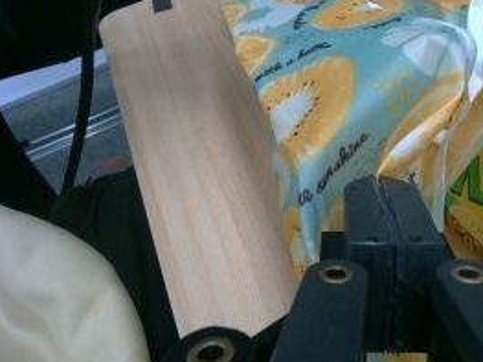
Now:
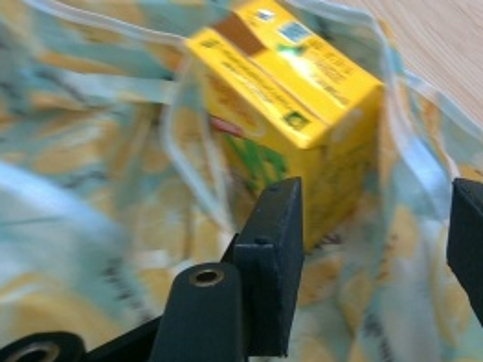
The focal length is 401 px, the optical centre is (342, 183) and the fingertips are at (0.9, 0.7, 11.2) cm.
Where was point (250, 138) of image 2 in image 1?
[477, 151]
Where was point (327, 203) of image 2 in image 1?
out of view
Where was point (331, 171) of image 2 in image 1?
out of view
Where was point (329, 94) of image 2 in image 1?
out of view
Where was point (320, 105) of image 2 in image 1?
out of view
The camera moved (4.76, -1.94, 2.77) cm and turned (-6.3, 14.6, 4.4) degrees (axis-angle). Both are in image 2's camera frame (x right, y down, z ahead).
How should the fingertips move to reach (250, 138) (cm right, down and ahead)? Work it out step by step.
In image 1: (477, 151)
Lens distortion: small
Corrected for the turn = (477, 151) rotated by (6.3, -14.6, -4.4) degrees = (367, 102)
Parallax in x = 367 − 250 = 117 px
Pixels from centre = 367 − 342 = 25 px
Depth = (focal length × move right − pixels from centre × move ahead) / parallax = (401 × 4.76 − 25 × 2.77) / 117 = (1908.76 − 69.25) / 117 = 1839.51 / 117 = 15.7 cm
Right of the camera = (x − centre x) × depth / focal length = (250 − 342) × 15.7 / 401 = -3.6 cm
Down from the camera = (y − centre y) × depth / focal length = (138 − 183) × 15.7 / 401 = -1.8 cm
Offset = (right, down, depth) − fingertips = (-3.6, -1.8, 15.7) − (0.9, 0.7, 11.2) = (-4.5, -2.5, 4.5) cm
Between the fingers? no
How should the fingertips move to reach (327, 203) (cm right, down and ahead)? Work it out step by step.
In image 1: out of view, so can't triangulate
Depth by eye ≈ 18.6 cm
Right of the camera = (x − centre x) × depth / focal length = (327 − 342) × 18.6 / 401 = -0.7 cm
Down from the camera = (y − centre y) × depth / focal length = (203 − 183) × 18.6 / 401 = 0.9 cm
Offset = (right, down, depth) − fingertips = (-0.7, 0.9, 18.6) − (0.9, 0.7, 11.2) = (-1.6, 0.2, 7.4) cm
Between the fingers? no
